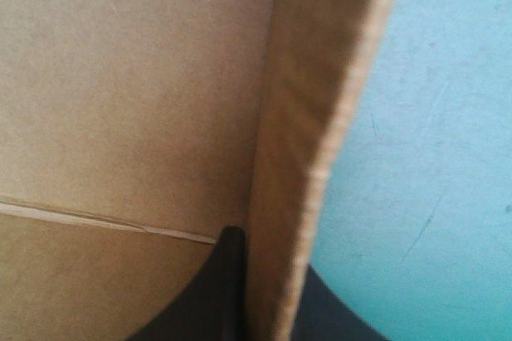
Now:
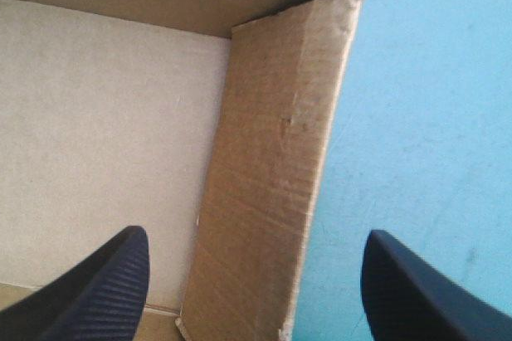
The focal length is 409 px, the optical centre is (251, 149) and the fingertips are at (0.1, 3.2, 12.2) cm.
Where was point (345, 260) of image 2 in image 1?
[401, 164]
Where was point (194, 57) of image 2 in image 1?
out of view
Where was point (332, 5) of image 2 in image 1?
out of view
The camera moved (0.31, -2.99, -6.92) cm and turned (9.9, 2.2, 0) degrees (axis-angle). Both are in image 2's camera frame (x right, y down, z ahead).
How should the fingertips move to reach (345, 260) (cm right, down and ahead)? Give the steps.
Match in image 1: (401, 164)
Lens distortion: small
Corrected for the turn = (401, 164) rotated by (-9.9, -2.2, 0) degrees = (386, 235)
Disparity in x = 386 - 345 = 41 px
Pixels from centre = 386 - 251 = 135 px
Depth = (focal length × move right - pixels from centre × move ahead) / disparity = (409 × 0.31 - 135 × (-6.92)) / 41 = (126.79 - (-934.2)) / 41 = 1060.99 / 41 = 25.9 cm
Right of the camera = (x - centre x) × depth / focal length = (345 - 251) × 25.9 / 409 = 6.0 cm
Down from the camera = (y - centre y) × depth / focal length = (260 - 149) × 25.9 / 409 = 7.0 cm
From the fingertips = (right, down, depth) - fingertips = (6.0, 7.0, 25.9) - (0.1, 3.2, 12.2) = (5.9, 3.8, 13.7) cm
If I closed now, would that point be between the fingertips? no
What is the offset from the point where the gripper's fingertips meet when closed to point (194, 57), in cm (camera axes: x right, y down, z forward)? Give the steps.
Match in image 1: out of view, so can't triangulate
Estimated depth ≈ 25.0 cm
Right of the camera = (x - centre x) × depth / focal length = (194 - 251) × 25.0 / 409 = -3.5 cm
Down from the camera = (y - centre y) × depth / focal length = (57 - 149) × 25.0 / 409 = -5.6 cm
From the fingertips = (right, down, depth) - fingertips = (-3.5, -5.6, 25.0) - (0.1, 3.2, 12.2) = (-3.6, -8.8, 12.8) cm
If I closed now, would that point be between the fingertips? no
